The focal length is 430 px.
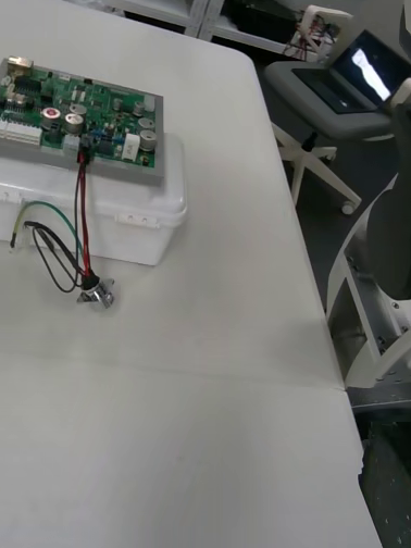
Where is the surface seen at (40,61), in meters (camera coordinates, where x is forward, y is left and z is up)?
(0.773, 0.314, 0.407)

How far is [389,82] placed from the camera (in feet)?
5.693

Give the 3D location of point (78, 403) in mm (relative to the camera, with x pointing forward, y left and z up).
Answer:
(417, 123, -126)

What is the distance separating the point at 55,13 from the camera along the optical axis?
920 millimetres

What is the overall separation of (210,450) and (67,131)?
0.350 meters

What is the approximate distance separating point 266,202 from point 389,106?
1347 millimetres

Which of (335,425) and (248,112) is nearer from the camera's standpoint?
(335,425)

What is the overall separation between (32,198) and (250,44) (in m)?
2.855

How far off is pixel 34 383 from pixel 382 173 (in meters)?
2.427

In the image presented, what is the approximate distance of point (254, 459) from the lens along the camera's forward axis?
0.441m

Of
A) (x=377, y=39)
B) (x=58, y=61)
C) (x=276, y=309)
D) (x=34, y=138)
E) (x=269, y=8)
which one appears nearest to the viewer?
(x=34, y=138)

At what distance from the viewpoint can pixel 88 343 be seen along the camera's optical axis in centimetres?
46.0

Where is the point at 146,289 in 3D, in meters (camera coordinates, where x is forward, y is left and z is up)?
(0.527, 0.073, -0.019)

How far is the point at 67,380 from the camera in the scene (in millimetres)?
427

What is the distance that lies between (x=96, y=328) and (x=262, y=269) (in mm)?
258

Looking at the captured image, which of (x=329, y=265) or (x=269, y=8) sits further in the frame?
(x=269, y=8)

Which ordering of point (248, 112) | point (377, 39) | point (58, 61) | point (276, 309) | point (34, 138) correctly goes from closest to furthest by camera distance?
point (34, 138), point (276, 309), point (58, 61), point (248, 112), point (377, 39)

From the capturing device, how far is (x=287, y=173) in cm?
202.4

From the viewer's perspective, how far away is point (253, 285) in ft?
1.944

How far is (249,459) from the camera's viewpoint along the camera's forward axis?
0.440 metres

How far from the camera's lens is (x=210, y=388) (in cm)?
47.4

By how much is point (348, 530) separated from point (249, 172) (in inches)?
21.57

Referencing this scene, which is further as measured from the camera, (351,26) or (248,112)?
(351,26)
